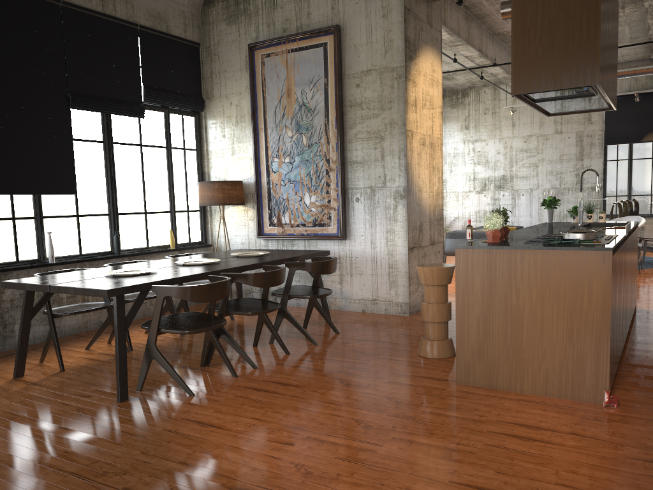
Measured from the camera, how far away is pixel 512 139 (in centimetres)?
1787

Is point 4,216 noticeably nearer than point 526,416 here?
No

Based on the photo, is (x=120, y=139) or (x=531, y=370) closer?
(x=531, y=370)

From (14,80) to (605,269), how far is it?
22.6ft

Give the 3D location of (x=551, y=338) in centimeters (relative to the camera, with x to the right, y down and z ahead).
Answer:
(186, 62, 466)

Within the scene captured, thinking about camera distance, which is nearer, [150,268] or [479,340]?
[479,340]

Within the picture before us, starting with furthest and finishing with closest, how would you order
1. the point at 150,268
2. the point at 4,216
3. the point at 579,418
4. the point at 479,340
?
1. the point at 4,216
2. the point at 150,268
3. the point at 479,340
4. the point at 579,418

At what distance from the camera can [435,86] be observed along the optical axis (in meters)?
8.80

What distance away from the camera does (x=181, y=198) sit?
372 inches

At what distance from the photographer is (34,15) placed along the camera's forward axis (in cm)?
710

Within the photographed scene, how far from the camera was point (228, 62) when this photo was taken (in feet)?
30.7

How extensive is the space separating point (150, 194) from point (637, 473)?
7550mm

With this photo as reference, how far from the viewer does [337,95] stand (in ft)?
27.0

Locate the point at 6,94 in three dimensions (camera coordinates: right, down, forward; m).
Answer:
(-3.87, -2.04, 6.84)

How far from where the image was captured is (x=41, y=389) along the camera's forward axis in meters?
5.36

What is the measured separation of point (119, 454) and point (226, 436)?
0.73 m

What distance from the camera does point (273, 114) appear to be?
8.94 m

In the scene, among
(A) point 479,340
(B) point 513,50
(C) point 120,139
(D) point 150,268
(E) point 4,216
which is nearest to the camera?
(B) point 513,50

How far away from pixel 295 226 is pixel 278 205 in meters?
0.46

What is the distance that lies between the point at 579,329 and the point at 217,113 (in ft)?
23.2

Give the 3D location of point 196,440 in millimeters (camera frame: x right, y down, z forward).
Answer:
(-936, 1279, 4078)

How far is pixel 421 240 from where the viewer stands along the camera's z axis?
8.51m

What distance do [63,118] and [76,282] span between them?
3.24 metres
